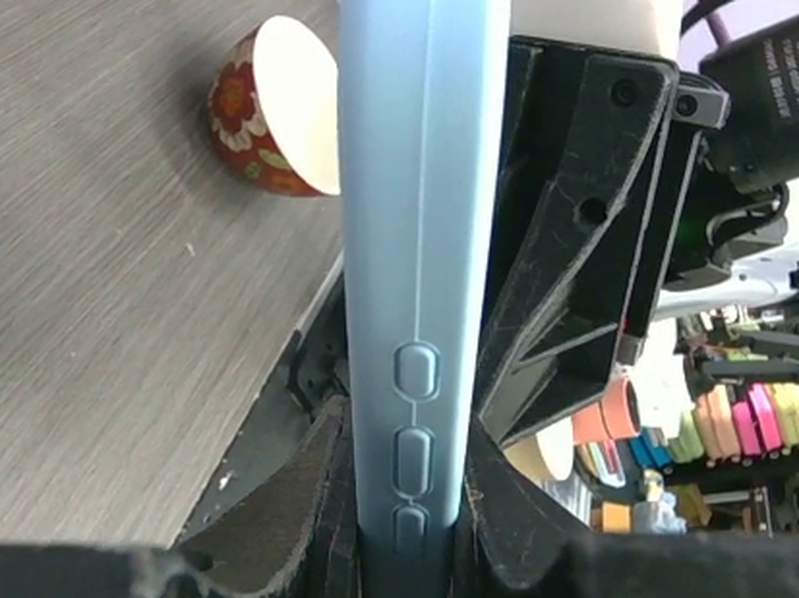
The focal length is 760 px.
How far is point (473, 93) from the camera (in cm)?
6.2
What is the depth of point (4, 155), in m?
0.35
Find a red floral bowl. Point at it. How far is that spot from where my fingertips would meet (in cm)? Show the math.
Where the fingertips would meet: at (398, 413), depth ≈ 14.9 cm
Red floral bowl: at (273, 91), depth ≈ 45.2 cm
Forward = object depth - fingertip depth = 45.2 - 14.9 = 30.3 cm
Right of the fingertips ≈ -8.1 cm
Down from the fingertips ≈ -15.4 cm
Straight-line distance = √(forward² + right² + down²) = √(30.3² + (-8.1)² + (-15.4)²) = 34.9 cm
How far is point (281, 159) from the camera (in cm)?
45.2
